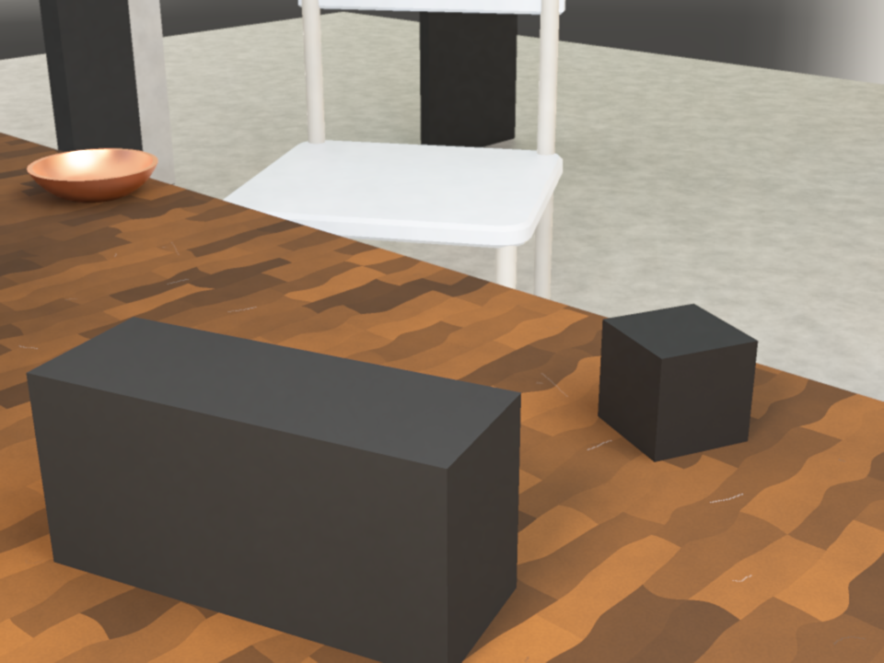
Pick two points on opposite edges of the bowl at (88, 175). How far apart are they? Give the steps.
True size ~ 6.8 cm
Endpoints: (34, 179), (151, 172)
Size in pixels = sqrt((151 - 34)**2 + (179 - 172)**2) = 117 px
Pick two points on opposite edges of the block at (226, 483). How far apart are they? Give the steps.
True size ~ 14.3 cm
Endpoints: (37, 446), (517, 540)
Size in pixels = sqrt((517 - 37)**2 + (540 - 446)**2) = 489 px
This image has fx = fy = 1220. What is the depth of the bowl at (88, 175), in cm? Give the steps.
Depth = focal length * true size / size in pixels = 1220 * 6.8 / 117 = 70.9 cm
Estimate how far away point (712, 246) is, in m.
2.95
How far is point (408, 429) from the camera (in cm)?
31.5
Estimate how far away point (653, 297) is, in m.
2.62
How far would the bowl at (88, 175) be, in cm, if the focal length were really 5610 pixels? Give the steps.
Depth = focal length * true size / size in pixels = 5610 * 6.8 / 117 = 326.1 cm
